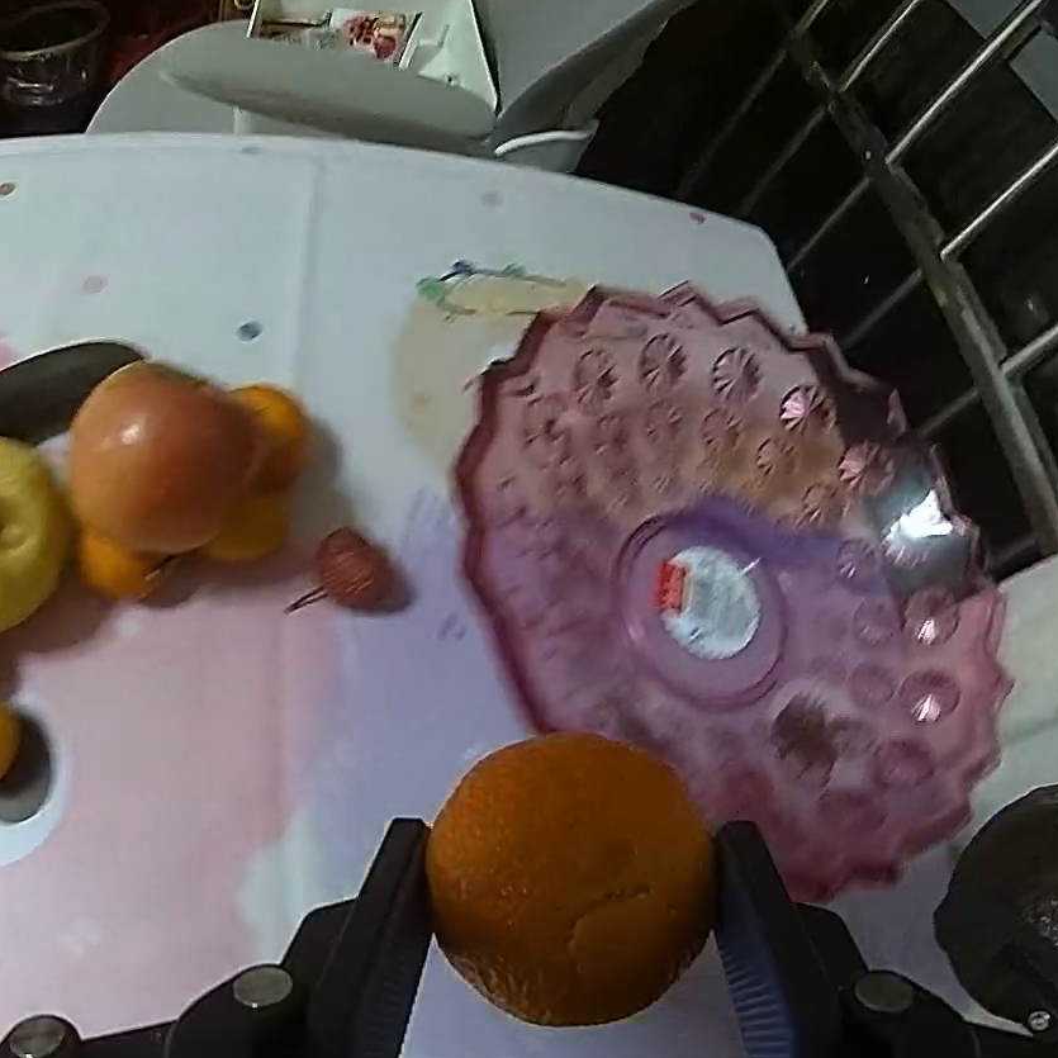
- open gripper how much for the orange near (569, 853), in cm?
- 4.0 cm
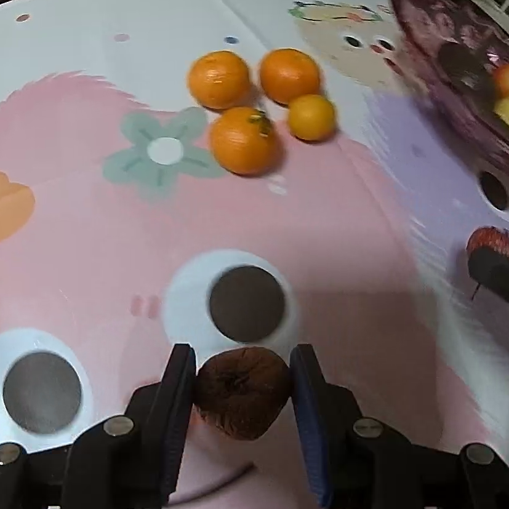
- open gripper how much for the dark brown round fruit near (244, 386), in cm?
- 2.7 cm
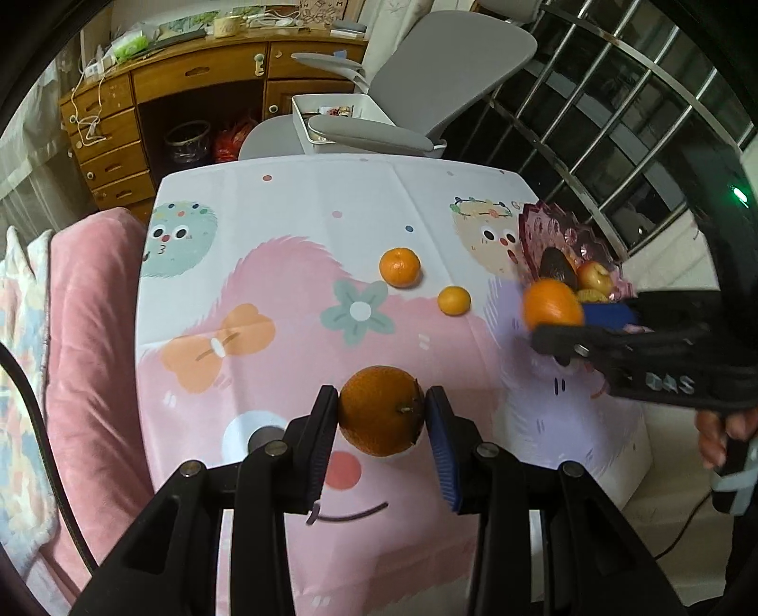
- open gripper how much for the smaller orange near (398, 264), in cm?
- 4.1 cm
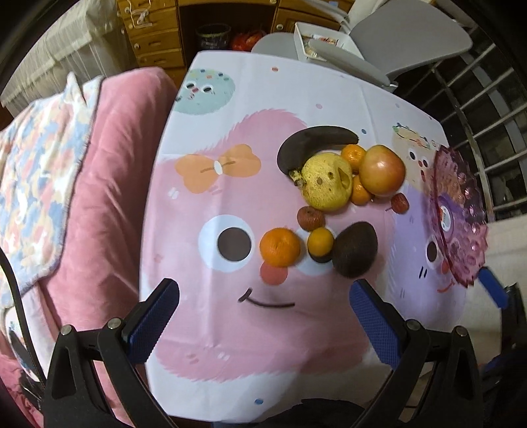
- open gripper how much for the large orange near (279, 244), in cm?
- 4.5 cm
